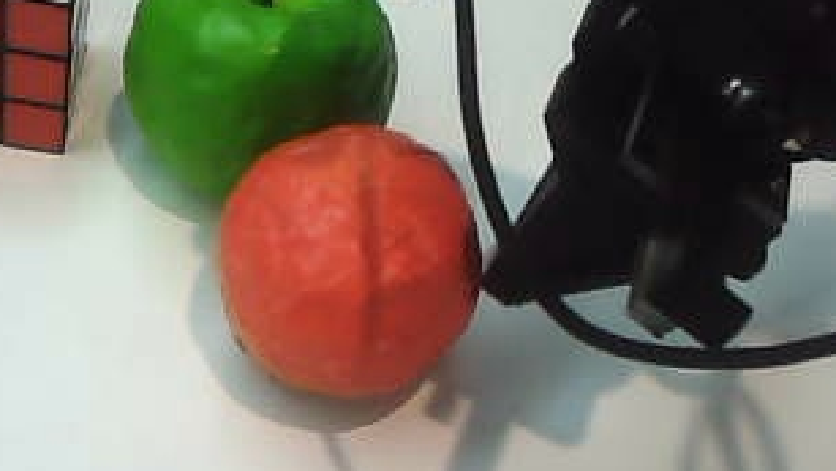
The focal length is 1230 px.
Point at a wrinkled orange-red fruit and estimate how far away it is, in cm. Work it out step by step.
Location: (349, 249)
Opposite edges: (349, 126), (349, 396)
Apparent size = 396 − 126 = 270 px
Physical size ≈ 6.9 cm
Depth = focal length × physical size ÷ apparent size = 1230 × 6.9 ÷ 270 = 31.4 cm
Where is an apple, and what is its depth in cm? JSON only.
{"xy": [260, 50], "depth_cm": 33.6}
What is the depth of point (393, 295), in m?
0.30
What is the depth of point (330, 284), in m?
0.30
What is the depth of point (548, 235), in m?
0.30
